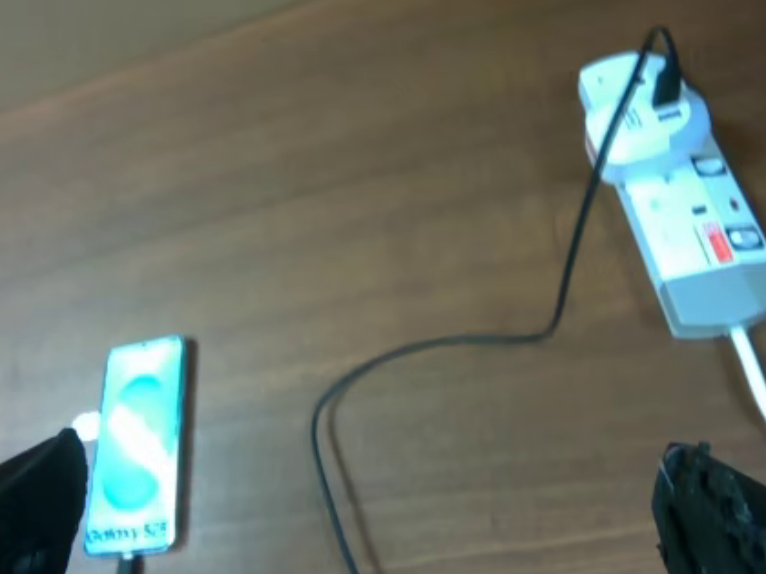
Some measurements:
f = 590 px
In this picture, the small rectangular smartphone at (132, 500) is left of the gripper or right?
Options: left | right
left

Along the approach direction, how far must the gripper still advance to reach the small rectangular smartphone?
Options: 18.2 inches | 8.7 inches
8.7 inches

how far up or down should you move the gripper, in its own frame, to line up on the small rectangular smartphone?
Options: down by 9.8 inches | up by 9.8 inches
down by 9.8 inches

